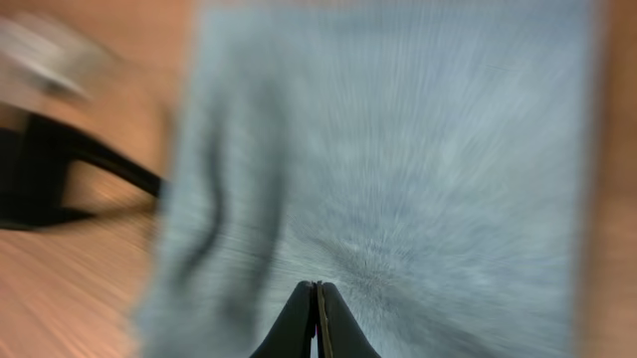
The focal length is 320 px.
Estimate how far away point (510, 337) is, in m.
0.192
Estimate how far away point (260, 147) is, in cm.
26.5
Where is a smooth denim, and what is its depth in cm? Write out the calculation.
Pixel: (418, 149)
Opposite edges: (169, 179), (585, 179)
Span in the image = 585 - 169 = 416 px
Physical span ≈ 30.9 cm
Distance = focal length * physical span / span in the image = 320 * 30.9 / 416 = 23.8 cm
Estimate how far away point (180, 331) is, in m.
0.271
